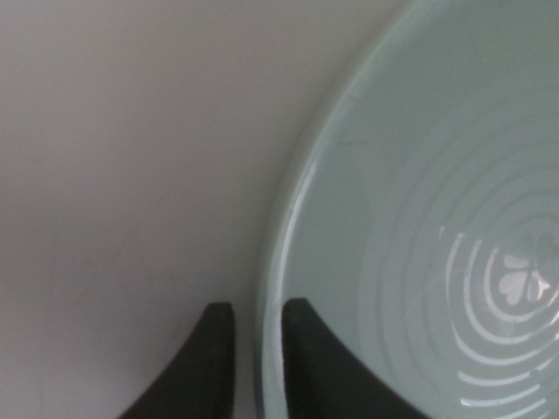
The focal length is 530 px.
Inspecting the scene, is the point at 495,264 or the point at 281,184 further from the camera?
the point at 495,264

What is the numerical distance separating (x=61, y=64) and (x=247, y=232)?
0.054m

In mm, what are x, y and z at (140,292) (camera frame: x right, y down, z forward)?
(-31, 19, 116)

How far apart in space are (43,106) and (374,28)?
7.7cm

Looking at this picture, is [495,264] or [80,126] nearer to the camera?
[80,126]

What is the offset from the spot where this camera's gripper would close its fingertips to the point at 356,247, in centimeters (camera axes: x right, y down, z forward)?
(2.3, -2.2, 1.2)

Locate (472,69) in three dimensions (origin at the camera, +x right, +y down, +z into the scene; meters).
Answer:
(0.047, -0.034, 0.133)

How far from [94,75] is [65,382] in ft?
0.217

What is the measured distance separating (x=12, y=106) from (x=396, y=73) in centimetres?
8.4

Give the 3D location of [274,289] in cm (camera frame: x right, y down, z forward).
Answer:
(-0.1, 1.9, 12.6)

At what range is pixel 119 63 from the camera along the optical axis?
0.346 ft

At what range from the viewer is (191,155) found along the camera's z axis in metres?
0.115

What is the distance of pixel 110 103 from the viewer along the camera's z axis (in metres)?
0.106

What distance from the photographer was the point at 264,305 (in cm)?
12.6

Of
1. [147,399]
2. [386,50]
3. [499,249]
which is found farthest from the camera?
[499,249]

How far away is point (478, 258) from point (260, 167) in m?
0.067

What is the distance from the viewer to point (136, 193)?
0.112 metres

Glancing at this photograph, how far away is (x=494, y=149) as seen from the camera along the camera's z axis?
14.0 centimetres

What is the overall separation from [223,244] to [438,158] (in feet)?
0.190

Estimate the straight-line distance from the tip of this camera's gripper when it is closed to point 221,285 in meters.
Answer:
0.017

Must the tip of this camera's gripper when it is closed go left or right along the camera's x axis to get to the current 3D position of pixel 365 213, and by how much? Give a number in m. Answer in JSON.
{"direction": "right", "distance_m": 0.024}

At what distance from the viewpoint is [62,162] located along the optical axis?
0.105 m

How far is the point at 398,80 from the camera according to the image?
0.127 meters

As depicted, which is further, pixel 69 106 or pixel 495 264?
pixel 495 264

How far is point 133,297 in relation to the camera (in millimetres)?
116

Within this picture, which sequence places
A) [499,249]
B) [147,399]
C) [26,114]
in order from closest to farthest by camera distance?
[147,399], [26,114], [499,249]

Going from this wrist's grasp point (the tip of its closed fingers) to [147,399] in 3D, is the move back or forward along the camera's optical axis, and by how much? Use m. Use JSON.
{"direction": "back", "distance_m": 0.041}
